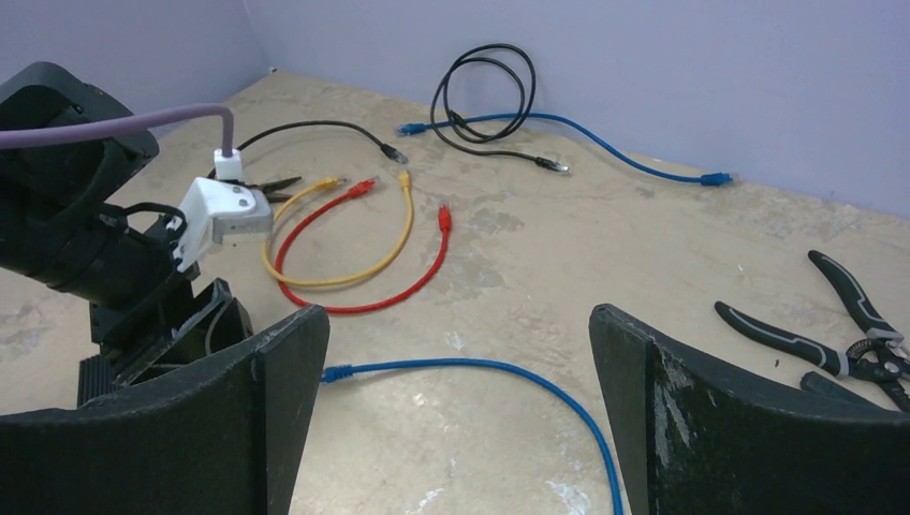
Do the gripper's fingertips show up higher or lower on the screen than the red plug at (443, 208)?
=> Lower
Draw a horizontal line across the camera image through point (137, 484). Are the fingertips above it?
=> Yes
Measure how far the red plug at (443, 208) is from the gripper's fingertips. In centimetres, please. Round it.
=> Approx. 39 cm
